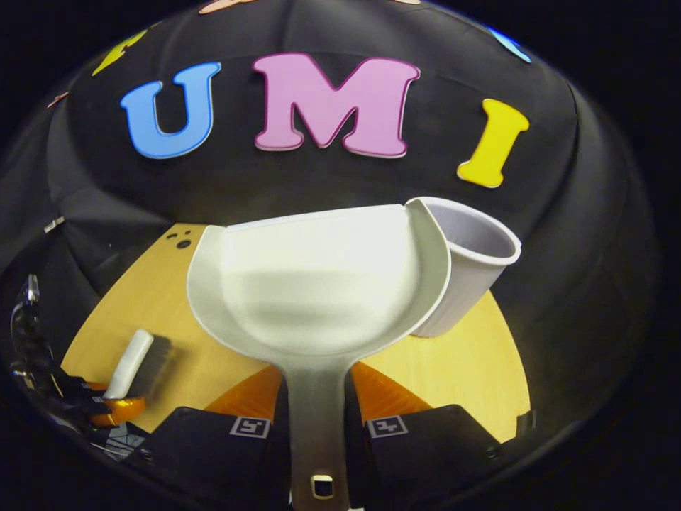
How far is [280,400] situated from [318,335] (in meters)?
0.070

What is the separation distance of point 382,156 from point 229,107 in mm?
303

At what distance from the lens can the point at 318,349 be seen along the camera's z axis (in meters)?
0.142

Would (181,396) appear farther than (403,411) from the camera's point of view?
Yes

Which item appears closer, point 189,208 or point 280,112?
point 280,112

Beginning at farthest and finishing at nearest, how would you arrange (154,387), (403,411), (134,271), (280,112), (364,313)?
1. (134,271)
2. (280,112)
3. (154,387)
4. (364,313)
5. (403,411)

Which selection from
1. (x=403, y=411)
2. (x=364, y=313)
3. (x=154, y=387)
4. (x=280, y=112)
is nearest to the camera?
(x=403, y=411)

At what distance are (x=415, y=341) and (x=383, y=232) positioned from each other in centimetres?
28.1

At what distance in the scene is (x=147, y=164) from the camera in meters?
0.333

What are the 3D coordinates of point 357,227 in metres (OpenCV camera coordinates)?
(0.014, -0.026, 0.186)

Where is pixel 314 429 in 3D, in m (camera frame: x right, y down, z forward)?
(-0.009, 0.089, 0.074)

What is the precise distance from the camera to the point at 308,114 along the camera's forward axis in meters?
0.319

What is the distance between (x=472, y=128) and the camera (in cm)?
32.0

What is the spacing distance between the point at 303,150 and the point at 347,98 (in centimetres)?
14.1

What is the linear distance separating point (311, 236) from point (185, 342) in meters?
0.319

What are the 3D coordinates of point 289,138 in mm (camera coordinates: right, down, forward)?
(-86, -243, 355)

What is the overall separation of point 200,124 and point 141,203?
1.036 ft

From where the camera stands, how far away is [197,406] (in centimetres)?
21.0

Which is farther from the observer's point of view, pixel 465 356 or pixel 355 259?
pixel 465 356

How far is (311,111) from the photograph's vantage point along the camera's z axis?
31.4 centimetres

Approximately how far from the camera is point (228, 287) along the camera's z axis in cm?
16.9

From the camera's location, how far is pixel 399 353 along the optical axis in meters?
0.340

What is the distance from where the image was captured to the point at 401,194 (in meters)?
0.459
